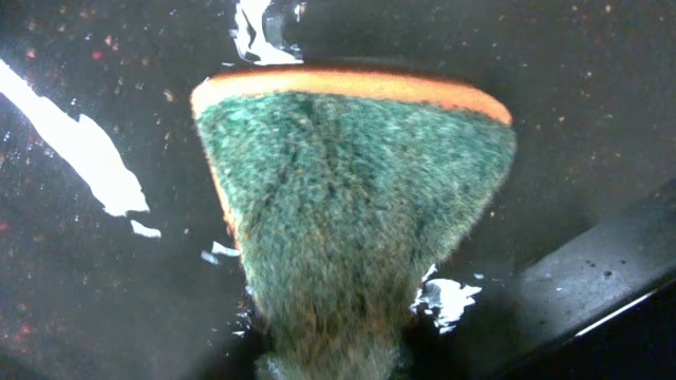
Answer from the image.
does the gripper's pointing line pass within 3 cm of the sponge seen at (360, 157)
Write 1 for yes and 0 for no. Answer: 0
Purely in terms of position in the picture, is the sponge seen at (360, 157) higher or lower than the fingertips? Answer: higher
